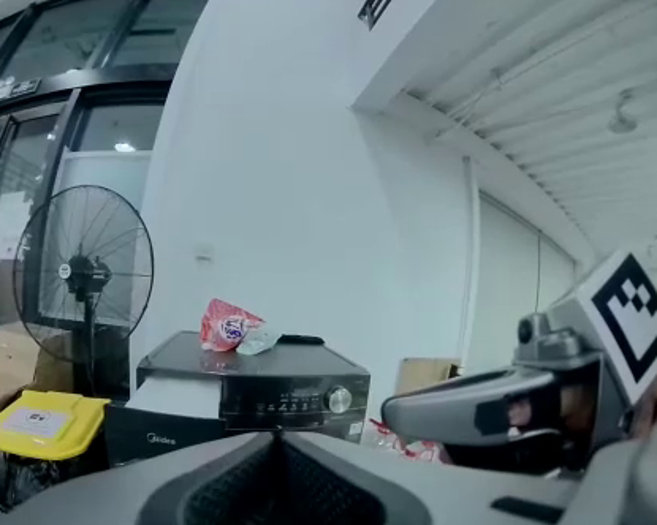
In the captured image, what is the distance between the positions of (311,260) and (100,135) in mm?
1960

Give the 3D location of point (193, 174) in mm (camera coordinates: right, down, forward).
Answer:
(-714, -520, 1182)

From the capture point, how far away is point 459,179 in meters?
2.019

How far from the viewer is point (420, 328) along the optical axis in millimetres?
1647

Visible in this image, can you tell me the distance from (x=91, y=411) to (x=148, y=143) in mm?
1856

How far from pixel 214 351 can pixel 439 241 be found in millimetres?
1724

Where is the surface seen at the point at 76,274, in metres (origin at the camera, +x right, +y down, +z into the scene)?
(-1.055, -0.006, 0.673)

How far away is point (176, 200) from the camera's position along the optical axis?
1.129 m

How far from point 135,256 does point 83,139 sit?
1.497 meters

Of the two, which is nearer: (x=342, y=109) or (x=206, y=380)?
(x=206, y=380)

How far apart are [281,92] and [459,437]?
1845mm

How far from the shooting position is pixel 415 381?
1570mm

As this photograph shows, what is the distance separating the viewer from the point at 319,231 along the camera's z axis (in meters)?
1.423

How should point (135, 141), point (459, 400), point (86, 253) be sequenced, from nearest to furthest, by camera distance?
1. point (459, 400)
2. point (86, 253)
3. point (135, 141)

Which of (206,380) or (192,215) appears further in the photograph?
(192,215)

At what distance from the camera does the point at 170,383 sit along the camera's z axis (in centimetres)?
40.0

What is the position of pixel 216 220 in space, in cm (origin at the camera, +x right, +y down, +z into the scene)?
(-59.2, -24.6, 120.3)

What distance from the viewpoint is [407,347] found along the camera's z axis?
1.586 meters

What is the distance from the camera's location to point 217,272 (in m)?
1.172

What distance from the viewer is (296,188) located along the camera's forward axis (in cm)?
140.1

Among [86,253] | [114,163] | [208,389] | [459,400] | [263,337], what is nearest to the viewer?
[459,400]

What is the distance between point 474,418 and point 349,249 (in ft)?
4.560

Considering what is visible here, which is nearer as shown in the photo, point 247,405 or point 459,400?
point 459,400
